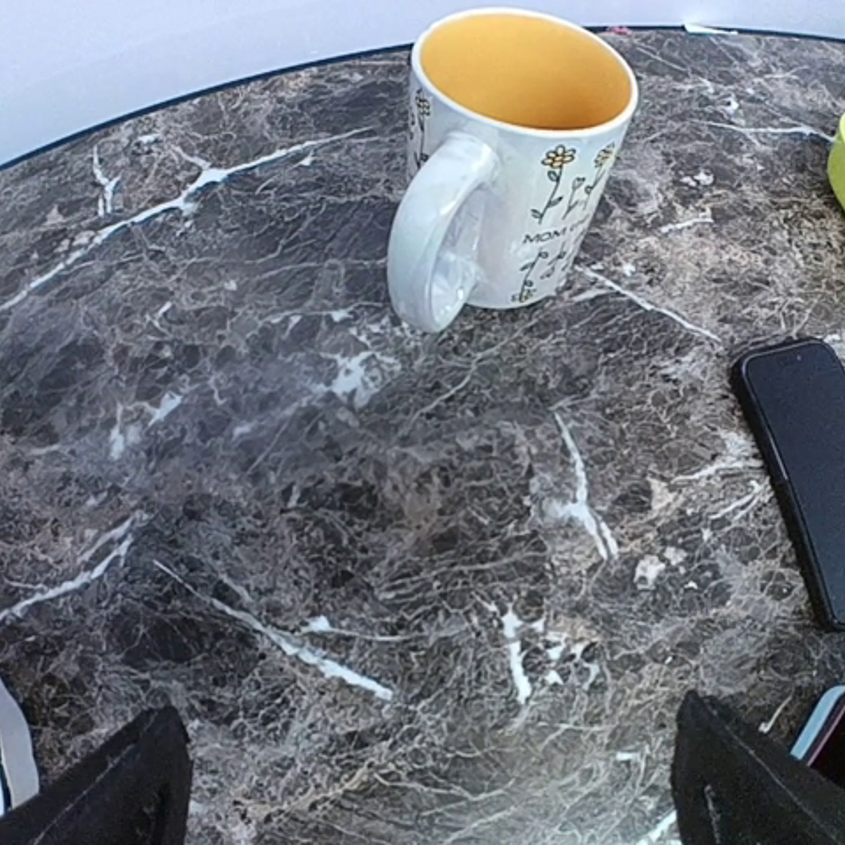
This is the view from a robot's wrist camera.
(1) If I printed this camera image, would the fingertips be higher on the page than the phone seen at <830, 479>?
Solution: no
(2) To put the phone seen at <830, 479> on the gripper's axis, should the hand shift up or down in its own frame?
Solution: down
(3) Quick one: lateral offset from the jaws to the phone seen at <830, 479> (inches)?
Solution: 8.0 to the right
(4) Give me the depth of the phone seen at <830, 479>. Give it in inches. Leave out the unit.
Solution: 10.0
